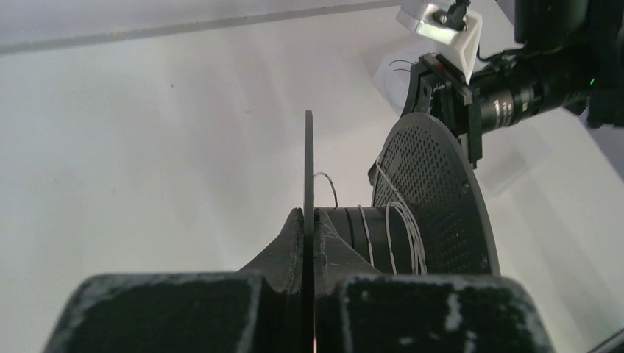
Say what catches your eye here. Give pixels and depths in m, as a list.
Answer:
- hub [383,235]: 0.175 m

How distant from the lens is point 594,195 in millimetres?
590

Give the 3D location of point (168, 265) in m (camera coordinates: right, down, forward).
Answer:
(-0.187, 0.113, 0.404)

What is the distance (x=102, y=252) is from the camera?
0.393 m

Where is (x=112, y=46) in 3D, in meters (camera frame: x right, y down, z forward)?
(-0.323, -0.210, 0.501)

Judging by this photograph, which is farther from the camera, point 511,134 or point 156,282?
point 511,134

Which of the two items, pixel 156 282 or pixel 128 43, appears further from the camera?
pixel 128 43

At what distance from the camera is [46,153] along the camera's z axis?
0.422m

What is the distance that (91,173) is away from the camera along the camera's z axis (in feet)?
1.393

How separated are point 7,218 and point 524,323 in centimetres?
53.4

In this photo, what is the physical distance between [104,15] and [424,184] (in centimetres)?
56.9

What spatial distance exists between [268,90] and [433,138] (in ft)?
1.365

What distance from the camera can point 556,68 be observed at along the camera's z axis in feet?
0.832

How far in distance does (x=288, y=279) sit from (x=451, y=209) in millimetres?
95

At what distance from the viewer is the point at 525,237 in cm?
52.7

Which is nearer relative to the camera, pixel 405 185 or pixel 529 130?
pixel 405 185

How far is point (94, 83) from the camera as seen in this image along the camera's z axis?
0.472m

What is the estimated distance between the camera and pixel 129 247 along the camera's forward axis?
402mm
